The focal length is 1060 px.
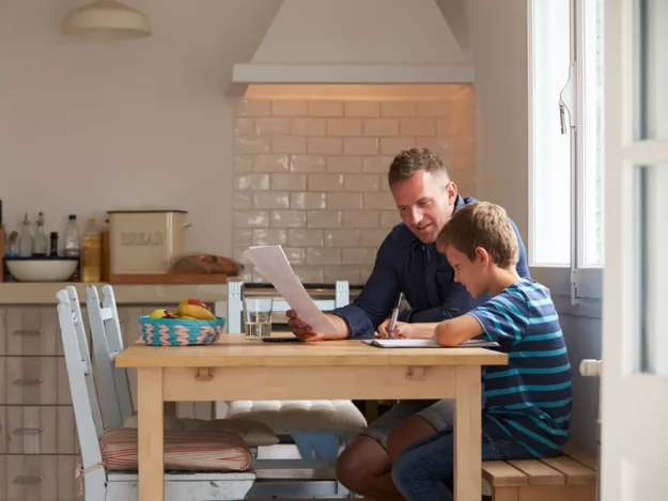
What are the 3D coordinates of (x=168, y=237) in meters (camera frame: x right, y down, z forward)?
(-0.79, -0.06, 5.08)

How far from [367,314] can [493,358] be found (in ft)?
3.12

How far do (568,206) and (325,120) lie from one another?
208cm

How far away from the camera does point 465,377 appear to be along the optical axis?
2590 millimetres

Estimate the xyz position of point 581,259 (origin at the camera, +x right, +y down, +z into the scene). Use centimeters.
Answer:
(76, 3, 328)

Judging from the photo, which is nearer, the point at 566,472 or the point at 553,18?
the point at 566,472

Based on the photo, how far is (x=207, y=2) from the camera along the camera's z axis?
216 inches

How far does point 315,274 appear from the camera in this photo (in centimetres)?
549

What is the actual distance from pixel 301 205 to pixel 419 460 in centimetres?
289

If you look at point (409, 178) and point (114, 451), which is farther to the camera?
point (409, 178)

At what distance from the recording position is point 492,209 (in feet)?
9.34

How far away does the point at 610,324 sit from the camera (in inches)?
78.6

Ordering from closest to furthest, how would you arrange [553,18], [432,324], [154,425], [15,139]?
1. [154,425]
2. [432,324]
3. [553,18]
4. [15,139]

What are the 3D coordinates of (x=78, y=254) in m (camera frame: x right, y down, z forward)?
(-1.27, 0.02, 5.29)

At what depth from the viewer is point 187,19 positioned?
5469 millimetres

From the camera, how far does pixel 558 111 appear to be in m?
3.71

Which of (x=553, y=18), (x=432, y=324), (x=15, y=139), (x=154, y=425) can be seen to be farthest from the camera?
(x=15, y=139)

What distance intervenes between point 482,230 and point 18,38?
3.45 meters

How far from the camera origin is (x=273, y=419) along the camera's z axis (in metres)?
3.58

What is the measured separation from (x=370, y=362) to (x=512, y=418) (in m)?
0.49

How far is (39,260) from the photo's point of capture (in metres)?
5.04

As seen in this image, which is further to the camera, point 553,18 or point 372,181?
point 372,181

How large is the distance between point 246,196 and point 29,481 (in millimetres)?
1750
